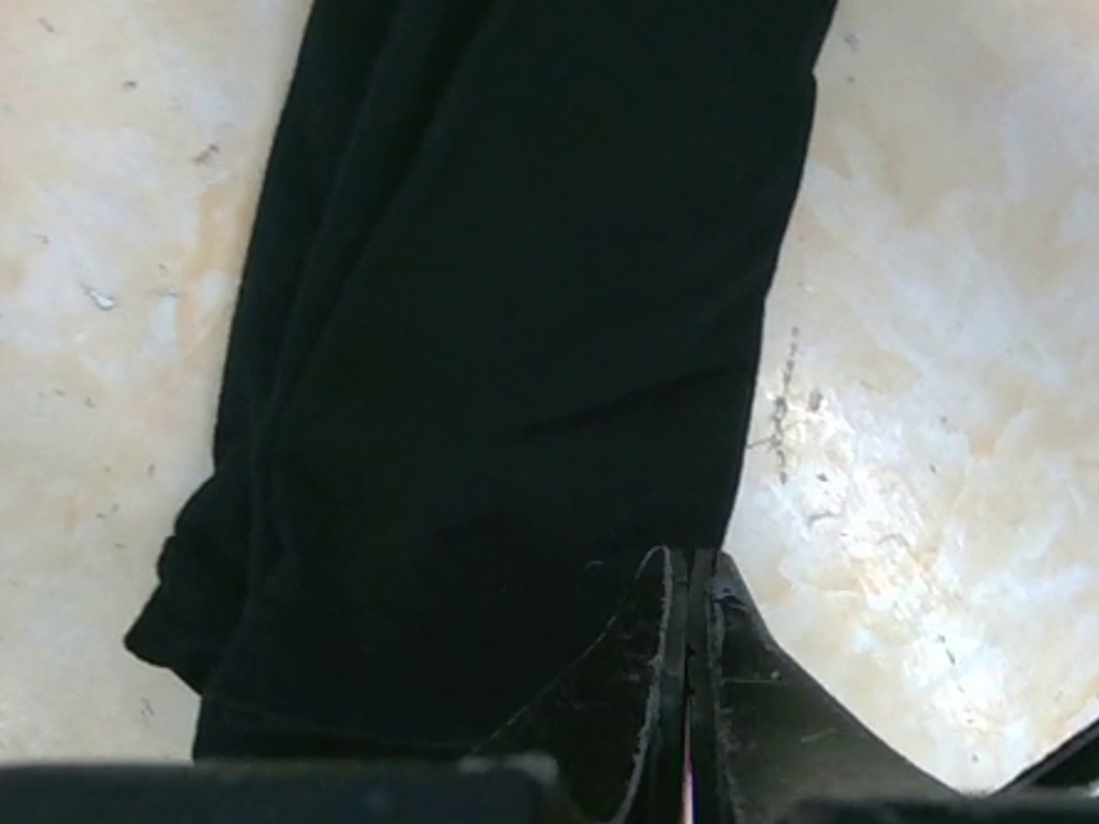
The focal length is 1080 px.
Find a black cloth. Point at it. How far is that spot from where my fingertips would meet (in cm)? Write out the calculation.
Where the fingertips would meet: pixel (689, 582), depth ≈ 14.9 cm
Black cloth: pixel (537, 150), depth ≈ 20.4 cm
Ahead = object depth − fingertip depth = 20.4 − 14.9 = 5.5 cm
Right of the fingertips ≈ -2.9 cm
Down from the fingertips ≈ -7.5 cm
Distance = √(ahead² + right² + down²) = √(5.5² + (-2.9)² + (-7.5)²) = 9.7 cm
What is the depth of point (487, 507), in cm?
19.8
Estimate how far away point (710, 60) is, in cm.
21.3
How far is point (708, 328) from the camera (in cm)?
21.2
